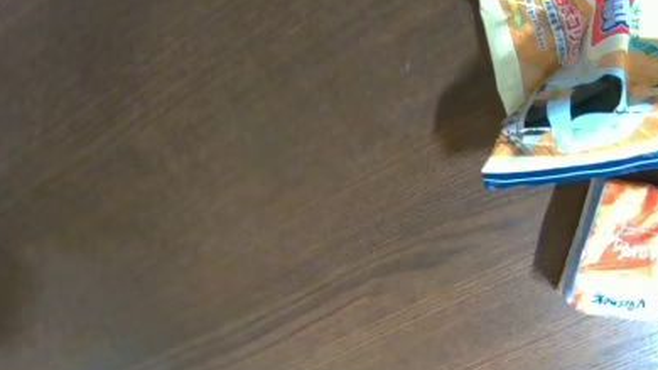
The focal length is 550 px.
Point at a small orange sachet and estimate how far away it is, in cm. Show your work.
Pixel: (636, 225)
Opposite edges: (607, 314), (648, 185)
Size in the image = √((648 − 607)² + (314 − 185)²) = 135 px
Real size ≈ 7.6 cm
Depth = focal length × real size ÷ size in the image = 550 × 7.6 ÷ 135 = 31.0 cm
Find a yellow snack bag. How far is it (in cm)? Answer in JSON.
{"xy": [625, 105], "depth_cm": 25.2}
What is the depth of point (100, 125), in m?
0.366
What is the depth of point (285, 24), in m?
0.333
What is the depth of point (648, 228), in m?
0.300
